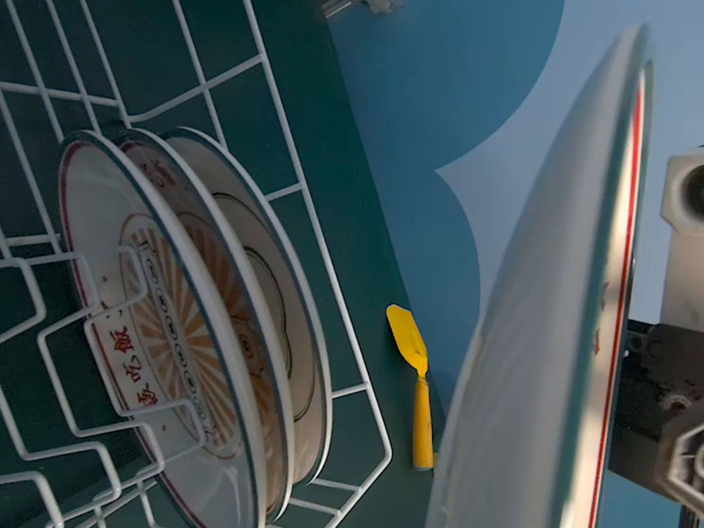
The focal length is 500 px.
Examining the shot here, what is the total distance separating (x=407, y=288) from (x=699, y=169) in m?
0.600

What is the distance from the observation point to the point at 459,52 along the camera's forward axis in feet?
2.255

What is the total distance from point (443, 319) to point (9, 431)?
1.865 feet

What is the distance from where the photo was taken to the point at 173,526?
0.341 metres

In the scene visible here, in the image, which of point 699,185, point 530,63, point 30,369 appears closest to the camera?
point 699,185

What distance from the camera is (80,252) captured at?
0.308m

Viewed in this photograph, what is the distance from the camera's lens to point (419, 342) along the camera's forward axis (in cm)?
66.5

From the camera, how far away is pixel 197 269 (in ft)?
0.627

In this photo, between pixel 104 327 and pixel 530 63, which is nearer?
pixel 104 327

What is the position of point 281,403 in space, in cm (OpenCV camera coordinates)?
(-2.6, 5.2, 20.0)

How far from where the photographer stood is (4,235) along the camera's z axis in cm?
30.6

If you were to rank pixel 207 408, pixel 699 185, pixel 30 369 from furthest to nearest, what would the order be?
pixel 30 369 > pixel 207 408 > pixel 699 185

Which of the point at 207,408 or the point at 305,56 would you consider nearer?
the point at 207,408

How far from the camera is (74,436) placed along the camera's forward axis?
308mm

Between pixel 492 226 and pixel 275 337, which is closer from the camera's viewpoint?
pixel 275 337

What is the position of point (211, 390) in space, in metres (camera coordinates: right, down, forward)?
(-0.067, 0.060, 0.258)

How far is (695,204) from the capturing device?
0.602 feet

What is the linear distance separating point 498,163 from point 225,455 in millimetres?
543

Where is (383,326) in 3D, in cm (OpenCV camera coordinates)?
(4.4, 7.8, 63.4)

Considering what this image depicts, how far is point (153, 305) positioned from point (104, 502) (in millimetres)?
110

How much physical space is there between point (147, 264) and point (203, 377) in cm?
6.0

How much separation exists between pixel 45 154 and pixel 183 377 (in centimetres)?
15.8

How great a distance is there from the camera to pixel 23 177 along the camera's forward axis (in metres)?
0.323
